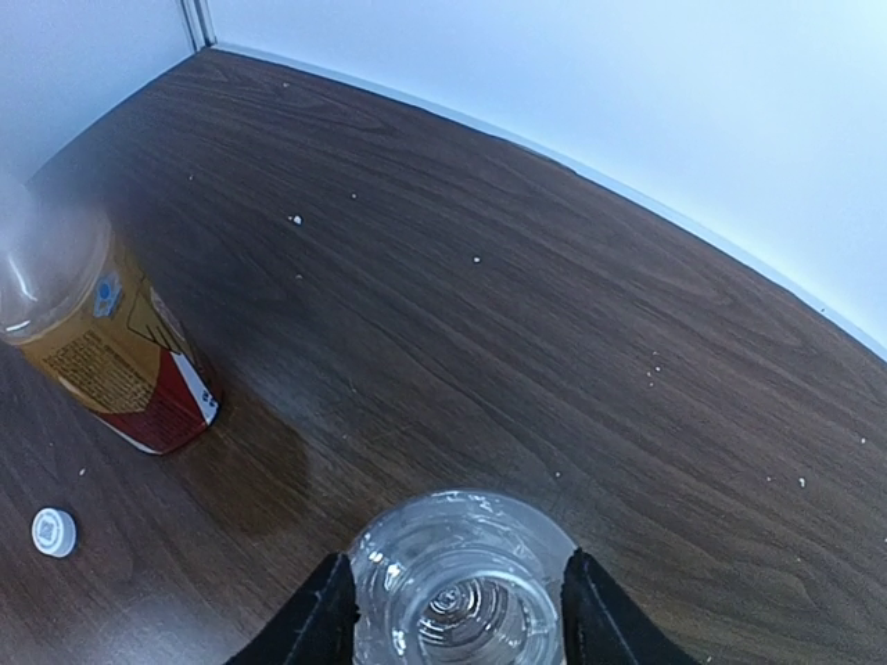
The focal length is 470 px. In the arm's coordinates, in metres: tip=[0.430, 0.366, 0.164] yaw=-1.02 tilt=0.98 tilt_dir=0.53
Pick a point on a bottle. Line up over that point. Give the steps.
Bottle: pixel (85, 315)
Going straight down, the gripper lands at: (446, 591)
Gap right in the image ≈ -0.139 m
Gap up in the image ≈ 0.079 m
Image right, in the arm's axes = (cos(yaw), sin(yaw)) = (cos(-1.02), sin(-1.02)) = (0.523, -0.852)
Image up, in the arm's axes = (-sin(yaw), cos(yaw)) = (0.852, 0.523)
Move = gap right × image right + gap up × image up = -0.139 × (0.523, -0.852) + 0.079 × (0.852, 0.523) = (-0.005, 0.160) m
New position = tip + move = (0.430, 0.366) + (-0.005, 0.160) = (0.425, 0.526) m
Distance to move = √((-0.005)² + 0.160²) = 0.160 m
Lined up already (within 0.02 m)? 0.160 ≥ 0.02, so no
